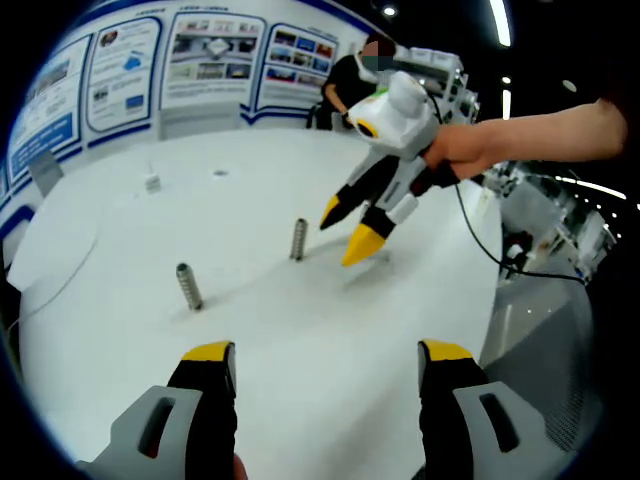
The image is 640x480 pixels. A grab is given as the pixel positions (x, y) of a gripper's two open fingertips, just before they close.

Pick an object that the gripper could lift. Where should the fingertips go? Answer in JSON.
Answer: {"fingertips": [[170, 306], [211, 274]]}

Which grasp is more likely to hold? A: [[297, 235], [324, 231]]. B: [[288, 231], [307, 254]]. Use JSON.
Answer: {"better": "B", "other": "finger_hits_object"}

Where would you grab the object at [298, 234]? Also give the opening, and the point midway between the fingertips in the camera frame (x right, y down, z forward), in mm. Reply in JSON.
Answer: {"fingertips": [[284, 242], [312, 241]], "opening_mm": 35, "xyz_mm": [-31, -3, 259]}

